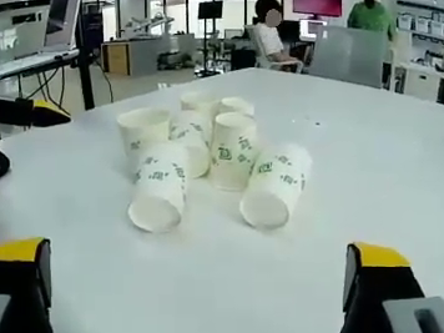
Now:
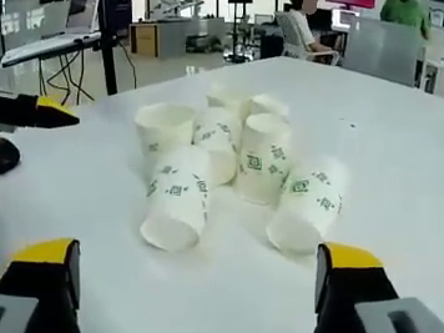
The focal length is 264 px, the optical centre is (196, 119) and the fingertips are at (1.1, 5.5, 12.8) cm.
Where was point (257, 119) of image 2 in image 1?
[225, 116]
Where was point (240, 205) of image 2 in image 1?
[214, 193]
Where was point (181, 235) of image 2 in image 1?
[165, 214]
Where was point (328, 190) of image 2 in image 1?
[290, 169]
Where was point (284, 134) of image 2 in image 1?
[250, 127]
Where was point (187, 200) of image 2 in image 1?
[168, 184]
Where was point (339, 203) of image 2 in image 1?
[302, 180]
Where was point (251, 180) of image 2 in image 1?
[223, 170]
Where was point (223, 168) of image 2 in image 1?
[198, 162]
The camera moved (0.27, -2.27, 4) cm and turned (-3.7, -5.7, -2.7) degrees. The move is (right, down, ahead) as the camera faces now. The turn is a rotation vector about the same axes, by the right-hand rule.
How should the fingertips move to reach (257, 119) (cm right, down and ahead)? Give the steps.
Match in image 1: (225, 116)
Lens distortion: small
Corrected for the turn = (225, 116) rotated by (3.7, 5.7, 2.7) degrees = (253, 101)
Parallax in y = 101 - 119 = -18 px
Pixels from centre = 101 - 119 = -18 px
Depth = (focal length · move down - pixels from centre · move ahead) / parallax = (264 · (-2.27) - (-18) · 4) / (-18) = (-599.28 - (-72)) / (-18) = -527.28 / (-18) = 29.3 cm
Right of the camera ≈ 7.0 cm
Down from the camera ≈ 0.0 cm
From the fingertips = (right, down, depth) - fingertips = (7.0, 0.0, 29.3) - (1.1, 5.5, 12.8) = (5.9, -5.5, 16.5) cm
Between the fingers? no
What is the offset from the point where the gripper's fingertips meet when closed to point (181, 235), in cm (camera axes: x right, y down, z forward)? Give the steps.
Match in image 1: (165, 214)
Lens distortion: too large to triangulate
Depth ≈ 20.8 cm
Right of the camera ≈ -1.2 cm
Down from the camera ≈ 9.8 cm
From the fingertips = (right, down, depth) - fingertips = (-1.2, 9.8, 20.8) - (1.1, 5.5, 12.8) = (-2.3, 4.3, 8.0) cm
Between the fingers? no
